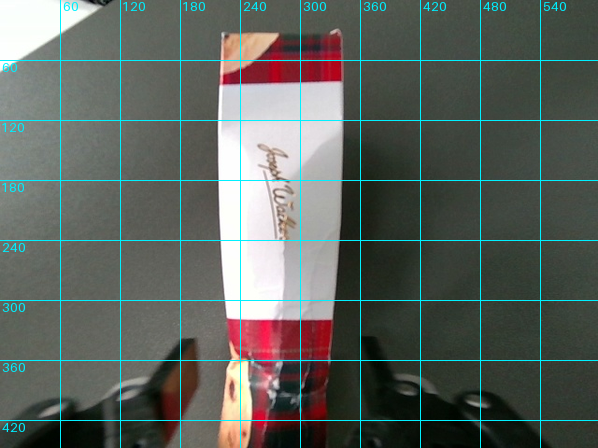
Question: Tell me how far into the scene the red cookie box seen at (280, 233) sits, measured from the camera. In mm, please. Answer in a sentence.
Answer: The range from the camera to the red cookie box seen at (280, 233) is 103 mm.

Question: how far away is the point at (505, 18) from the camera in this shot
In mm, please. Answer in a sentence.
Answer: The camera is separated from the point at (505, 18) by 198 mm.

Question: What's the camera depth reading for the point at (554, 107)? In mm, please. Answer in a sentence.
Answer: From the lens, the point at (554, 107) is about 187 mm away.

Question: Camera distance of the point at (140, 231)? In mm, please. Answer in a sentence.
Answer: Seen from the camera, the point at (140, 231) lies at a depth of 197 mm.

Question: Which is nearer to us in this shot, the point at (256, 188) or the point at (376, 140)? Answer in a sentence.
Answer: For the point at (256, 188) versus the point at (376, 140), closer to the camera is the point at (256, 188).

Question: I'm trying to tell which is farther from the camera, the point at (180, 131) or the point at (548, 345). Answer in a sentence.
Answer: Comparing how far the point at (180, 131) and the point at (548, 345) are from the camera, the farther is the point at (180, 131).

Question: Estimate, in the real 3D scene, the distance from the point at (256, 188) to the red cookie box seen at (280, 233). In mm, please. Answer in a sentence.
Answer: The vector from the point at (256, 188) to the red cookie box seen at (280, 233) has a length of 16 mm.

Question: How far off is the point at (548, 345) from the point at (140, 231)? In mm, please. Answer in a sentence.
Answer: As the crow flies, the point at (140, 231) to the point at (548, 345) is 214 mm.

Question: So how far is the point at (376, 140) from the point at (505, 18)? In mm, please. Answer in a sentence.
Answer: The distance from the point at (376, 140) to the point at (505, 18) is 100 mm.

